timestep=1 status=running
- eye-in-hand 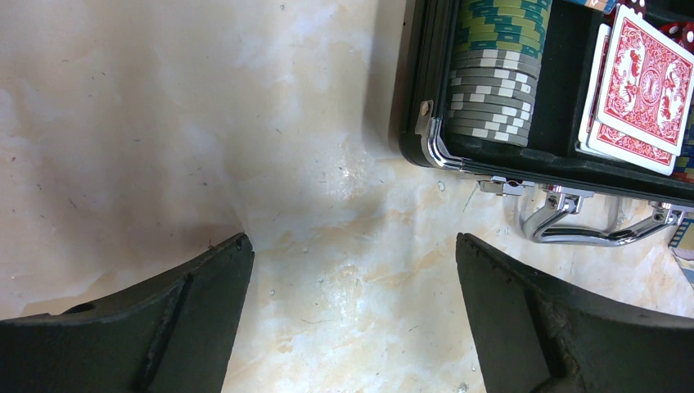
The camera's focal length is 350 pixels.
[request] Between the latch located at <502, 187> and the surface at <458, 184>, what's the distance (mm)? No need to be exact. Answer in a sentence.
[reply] A straight line from the latch located at <502, 187> to the surface at <458, 184> would be 34 millimeters long.
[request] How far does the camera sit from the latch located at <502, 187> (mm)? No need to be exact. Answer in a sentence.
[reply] From the lens, the latch located at <502, 187> is about 163 millimeters away.
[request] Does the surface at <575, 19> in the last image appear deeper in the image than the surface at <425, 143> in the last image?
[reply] yes
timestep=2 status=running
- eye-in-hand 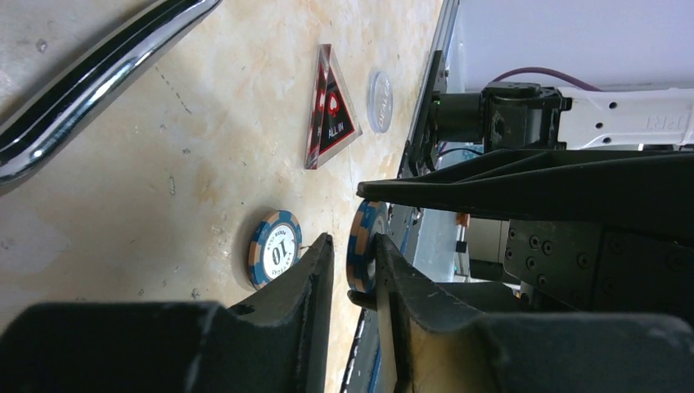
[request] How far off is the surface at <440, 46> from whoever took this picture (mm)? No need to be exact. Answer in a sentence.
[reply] In this image, the depth of the surface at <440, 46> is roughly 517 millimeters.
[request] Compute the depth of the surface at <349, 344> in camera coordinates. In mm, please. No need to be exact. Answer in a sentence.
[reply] The image puts the surface at <349, 344> at a depth of 281 millimeters.
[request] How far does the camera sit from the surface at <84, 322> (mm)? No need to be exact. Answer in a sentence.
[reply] The range from the camera to the surface at <84, 322> is 33 millimeters.
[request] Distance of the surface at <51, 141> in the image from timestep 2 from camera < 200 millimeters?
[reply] yes
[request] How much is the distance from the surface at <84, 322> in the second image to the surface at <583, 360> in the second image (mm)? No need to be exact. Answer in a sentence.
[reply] The surface at <84, 322> in the second image and the surface at <583, 360> in the second image sit about 45 millimeters from each other.
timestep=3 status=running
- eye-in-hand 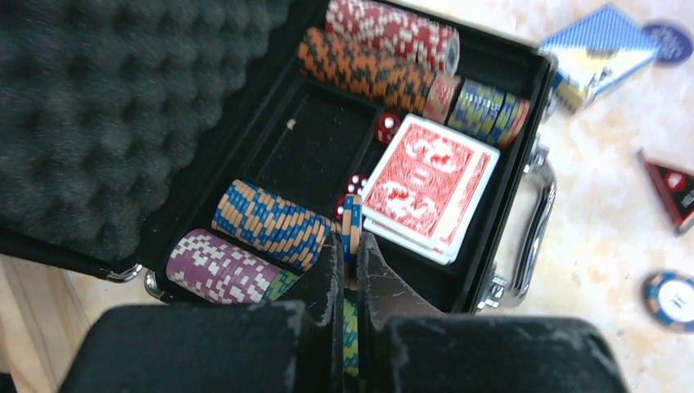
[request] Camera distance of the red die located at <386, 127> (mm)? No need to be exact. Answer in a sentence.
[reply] The image puts the red die located at <386, 127> at a depth of 275 millimeters.
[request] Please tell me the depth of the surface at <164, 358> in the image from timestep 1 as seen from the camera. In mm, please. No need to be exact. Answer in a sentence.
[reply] Looking through the camera, the surface at <164, 358> in the image from timestep 1 is about 81 millimeters away.
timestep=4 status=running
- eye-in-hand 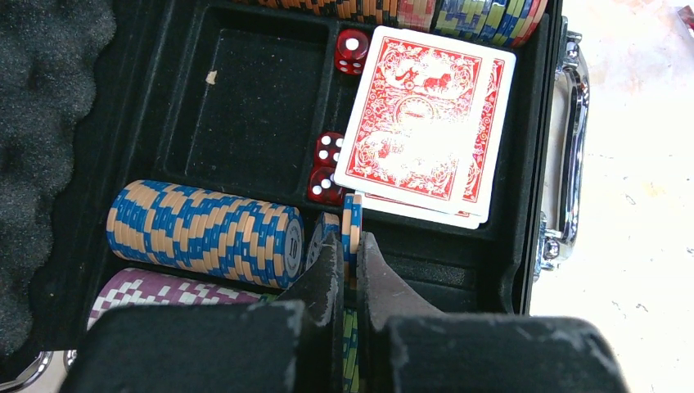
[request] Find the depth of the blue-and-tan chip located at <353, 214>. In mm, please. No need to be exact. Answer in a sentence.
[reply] In this image, the depth of the blue-and-tan chip located at <353, 214> is roughly 136 millimeters.
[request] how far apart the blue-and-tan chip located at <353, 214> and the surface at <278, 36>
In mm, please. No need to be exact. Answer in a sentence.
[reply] The straight-line distance between the blue-and-tan chip located at <353, 214> and the surface at <278, 36> is 130 millimeters.
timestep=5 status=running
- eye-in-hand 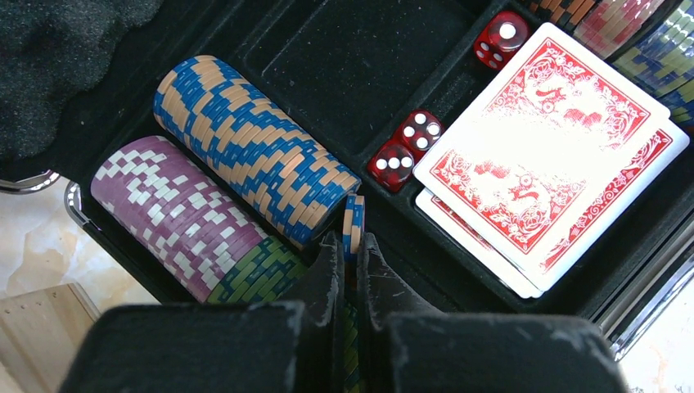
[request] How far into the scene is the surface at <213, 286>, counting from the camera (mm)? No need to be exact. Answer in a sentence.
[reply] Looking through the camera, the surface at <213, 286> is about 132 millimeters away.
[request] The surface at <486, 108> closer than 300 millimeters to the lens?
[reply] yes
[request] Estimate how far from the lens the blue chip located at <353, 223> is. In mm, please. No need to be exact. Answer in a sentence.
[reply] The blue chip located at <353, 223> is at a depth of 134 millimeters.
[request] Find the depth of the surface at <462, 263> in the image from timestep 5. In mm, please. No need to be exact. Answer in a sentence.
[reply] The image puts the surface at <462, 263> in the image from timestep 5 at a depth of 146 millimeters.
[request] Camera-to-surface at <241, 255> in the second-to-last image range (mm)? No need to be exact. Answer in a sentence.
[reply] The distance from the camera to the surface at <241, 255> in the second-to-last image is 155 millimeters.
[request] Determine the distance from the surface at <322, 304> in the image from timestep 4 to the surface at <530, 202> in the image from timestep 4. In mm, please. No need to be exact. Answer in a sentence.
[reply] The surface at <530, 202> in the image from timestep 4 lies at a distance from the surface at <322, 304> in the image from timestep 4 of about 128 millimeters.
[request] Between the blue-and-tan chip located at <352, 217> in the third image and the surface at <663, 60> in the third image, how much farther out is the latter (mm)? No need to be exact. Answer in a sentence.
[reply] Depth-wise, the surface at <663, 60> in the third image exceeds the blue-and-tan chip located at <352, 217> in the third image by 180 millimeters.
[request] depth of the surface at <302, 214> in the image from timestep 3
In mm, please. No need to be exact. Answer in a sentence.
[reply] The estimated depth of the surface at <302, 214> in the image from timestep 3 from the camera is 239 millimeters.
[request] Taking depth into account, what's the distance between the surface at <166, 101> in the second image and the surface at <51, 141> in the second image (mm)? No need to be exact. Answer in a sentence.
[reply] The surface at <51, 141> in the second image lies at a distance from the surface at <166, 101> in the second image of about 40 millimeters.
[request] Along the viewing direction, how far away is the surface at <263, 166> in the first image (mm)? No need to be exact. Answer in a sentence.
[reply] Looking through the camera, the surface at <263, 166> in the first image is about 152 millimeters away.
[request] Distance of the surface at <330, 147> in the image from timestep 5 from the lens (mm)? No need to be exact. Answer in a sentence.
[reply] The surface at <330, 147> in the image from timestep 5 is at a depth of 153 millimeters.
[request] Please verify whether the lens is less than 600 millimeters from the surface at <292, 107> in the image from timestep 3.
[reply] yes
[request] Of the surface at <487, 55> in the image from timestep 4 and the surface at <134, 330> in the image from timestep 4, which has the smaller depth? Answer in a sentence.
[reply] Between the surface at <487, 55> in the image from timestep 4 and the surface at <134, 330> in the image from timestep 4, the one more in the foreground is the surface at <134, 330> in the image from timestep 4.
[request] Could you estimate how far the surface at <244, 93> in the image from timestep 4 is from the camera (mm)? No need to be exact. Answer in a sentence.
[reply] The distance from the camera to the surface at <244, 93> in the image from timestep 4 is 203 millimeters.
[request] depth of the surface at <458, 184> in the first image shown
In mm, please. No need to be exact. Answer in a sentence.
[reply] Relative to the camera, the surface at <458, 184> in the first image shown sits at a depth of 196 millimeters.
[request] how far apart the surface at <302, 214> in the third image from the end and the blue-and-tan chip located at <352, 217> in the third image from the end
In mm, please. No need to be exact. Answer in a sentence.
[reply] The actual distance between the surface at <302, 214> in the third image from the end and the blue-and-tan chip located at <352, 217> in the third image from the end is close to 109 millimeters.
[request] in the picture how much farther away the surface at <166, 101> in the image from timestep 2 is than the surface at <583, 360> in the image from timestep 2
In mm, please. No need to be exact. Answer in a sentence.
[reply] The distance from the camera to the surface at <166, 101> in the image from timestep 2 minus the distance to the surface at <583, 360> in the image from timestep 2 comes out to 83 millimeters.
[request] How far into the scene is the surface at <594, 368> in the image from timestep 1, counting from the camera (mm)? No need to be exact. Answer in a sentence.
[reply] The camera sees the surface at <594, 368> in the image from timestep 1 at a depth of 64 millimeters.
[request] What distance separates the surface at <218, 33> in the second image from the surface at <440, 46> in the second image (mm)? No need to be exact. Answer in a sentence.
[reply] As the crow flies, the surface at <218, 33> in the second image to the surface at <440, 46> in the second image is 454 millimeters.
